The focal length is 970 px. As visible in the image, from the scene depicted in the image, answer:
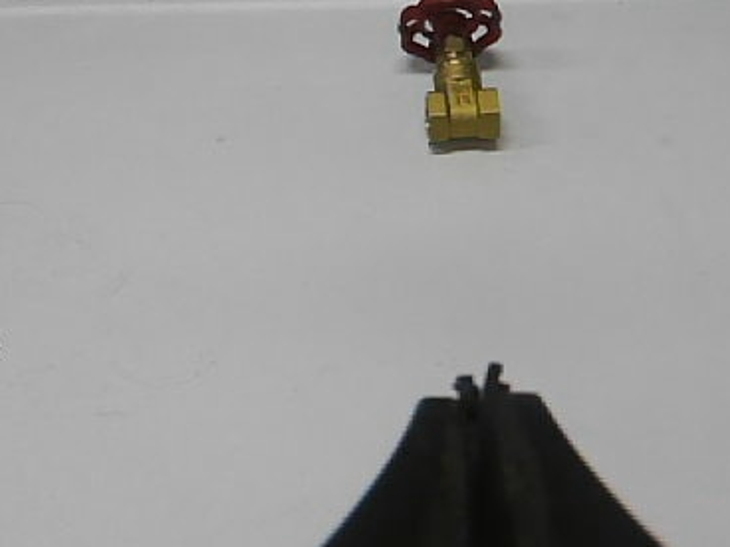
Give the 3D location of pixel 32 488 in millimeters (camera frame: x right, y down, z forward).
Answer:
(-117, 76, 367)

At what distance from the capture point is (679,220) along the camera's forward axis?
0.426 m

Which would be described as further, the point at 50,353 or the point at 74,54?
the point at 74,54

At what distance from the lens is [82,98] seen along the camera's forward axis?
49.3 centimetres

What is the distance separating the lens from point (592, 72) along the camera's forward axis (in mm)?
489

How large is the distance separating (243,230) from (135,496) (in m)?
0.126

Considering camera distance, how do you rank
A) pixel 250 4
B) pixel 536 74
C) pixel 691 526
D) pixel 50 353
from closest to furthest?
pixel 691 526 < pixel 50 353 < pixel 536 74 < pixel 250 4

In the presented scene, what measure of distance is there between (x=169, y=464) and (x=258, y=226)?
11.6 centimetres

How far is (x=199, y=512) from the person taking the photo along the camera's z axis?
357 mm

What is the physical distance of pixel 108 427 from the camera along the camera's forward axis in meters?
0.380

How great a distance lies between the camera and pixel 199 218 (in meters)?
0.442

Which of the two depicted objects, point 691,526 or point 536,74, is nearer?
point 691,526

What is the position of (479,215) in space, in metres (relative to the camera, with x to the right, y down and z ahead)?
(0.051, -0.026, 0.435)

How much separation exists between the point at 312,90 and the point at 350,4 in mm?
70

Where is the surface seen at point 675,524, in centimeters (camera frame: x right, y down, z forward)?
(11.0, 8.9, 34.1)

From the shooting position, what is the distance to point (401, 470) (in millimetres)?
101

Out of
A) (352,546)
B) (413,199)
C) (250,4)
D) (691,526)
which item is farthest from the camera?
(250,4)

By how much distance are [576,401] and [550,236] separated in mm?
83

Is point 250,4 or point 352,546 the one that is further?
point 250,4

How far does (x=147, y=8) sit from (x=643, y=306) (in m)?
0.311

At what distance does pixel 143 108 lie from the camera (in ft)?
1.598

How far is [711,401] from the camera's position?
37.0 cm

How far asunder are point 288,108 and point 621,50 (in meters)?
0.177
